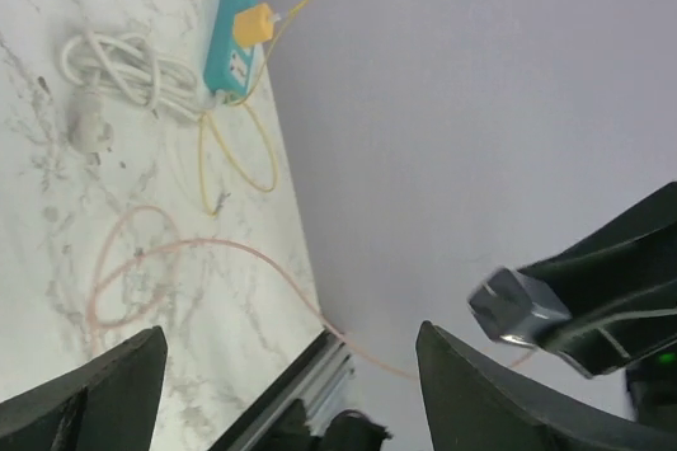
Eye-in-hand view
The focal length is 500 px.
Camera-to-teal power strip range? Answer in a sentence.
The distance between the lens and the teal power strip is 591 mm.
Camera-to-yellow plug range? Answer in a sentence.
The distance between the lens and the yellow plug is 600 mm.
Width of the yellow plug greater than 100 mm?
No
